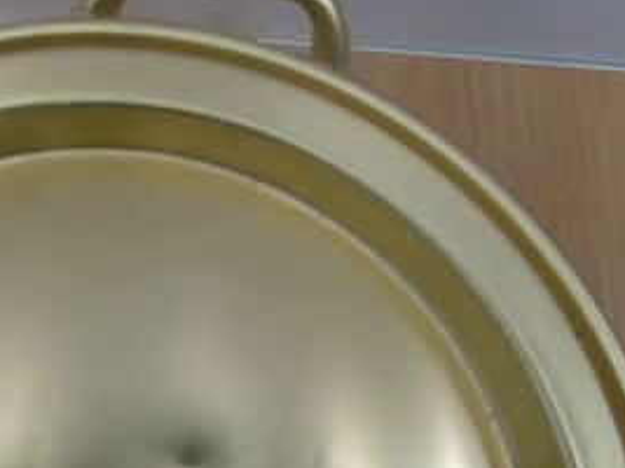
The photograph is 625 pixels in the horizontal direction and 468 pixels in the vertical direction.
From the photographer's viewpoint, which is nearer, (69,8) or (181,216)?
(181,216)

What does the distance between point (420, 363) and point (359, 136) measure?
0.119 feet

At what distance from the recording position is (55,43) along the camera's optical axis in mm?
139

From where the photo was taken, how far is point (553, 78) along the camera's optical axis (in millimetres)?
279

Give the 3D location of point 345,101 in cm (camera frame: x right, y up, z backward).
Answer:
(0.4, 2.0, -14.3)

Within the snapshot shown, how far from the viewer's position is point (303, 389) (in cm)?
14.2

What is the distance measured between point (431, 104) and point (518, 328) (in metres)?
0.14

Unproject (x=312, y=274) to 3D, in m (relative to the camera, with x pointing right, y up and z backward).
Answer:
(0.000, -0.007, -0.146)

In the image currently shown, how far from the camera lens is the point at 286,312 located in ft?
0.47

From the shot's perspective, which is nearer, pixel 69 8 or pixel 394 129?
pixel 394 129

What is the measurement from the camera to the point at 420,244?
0.14 metres

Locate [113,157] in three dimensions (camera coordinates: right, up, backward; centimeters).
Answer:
(-3.2, 1.2, -14.6)

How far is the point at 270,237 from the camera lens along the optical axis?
147 millimetres

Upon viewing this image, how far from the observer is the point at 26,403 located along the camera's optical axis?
0.443 ft

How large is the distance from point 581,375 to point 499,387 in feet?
0.04

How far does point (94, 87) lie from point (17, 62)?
13 mm

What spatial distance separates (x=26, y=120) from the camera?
0.14 meters

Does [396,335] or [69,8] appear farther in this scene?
[69,8]

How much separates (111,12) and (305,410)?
0.08m

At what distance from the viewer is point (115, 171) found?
146 millimetres

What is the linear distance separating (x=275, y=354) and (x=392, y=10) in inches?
5.33
